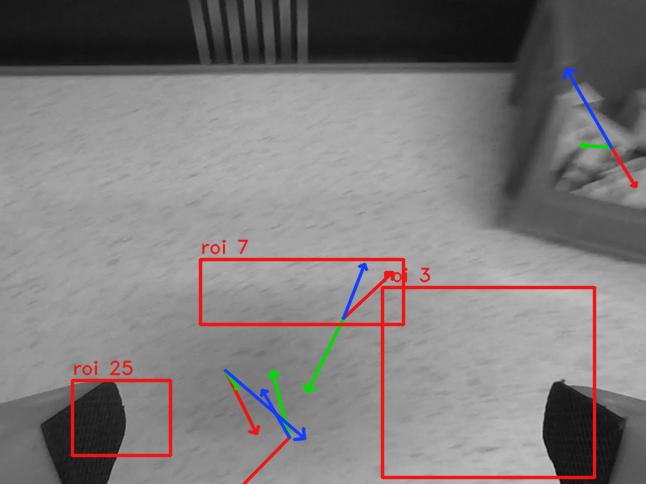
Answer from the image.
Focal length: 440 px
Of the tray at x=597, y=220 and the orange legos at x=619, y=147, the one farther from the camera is the orange legos.
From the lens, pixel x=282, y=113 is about 16.9 in away.
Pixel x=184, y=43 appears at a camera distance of 19.2 in.
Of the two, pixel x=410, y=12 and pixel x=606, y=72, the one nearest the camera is pixel x=606, y=72.
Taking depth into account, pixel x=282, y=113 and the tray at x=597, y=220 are 11.2 in apart.
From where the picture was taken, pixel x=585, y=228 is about 11.6 in away.
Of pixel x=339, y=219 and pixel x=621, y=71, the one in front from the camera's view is pixel x=339, y=219.
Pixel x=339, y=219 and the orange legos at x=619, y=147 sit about 9.5 in from each other.
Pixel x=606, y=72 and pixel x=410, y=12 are 8.2 in apart.
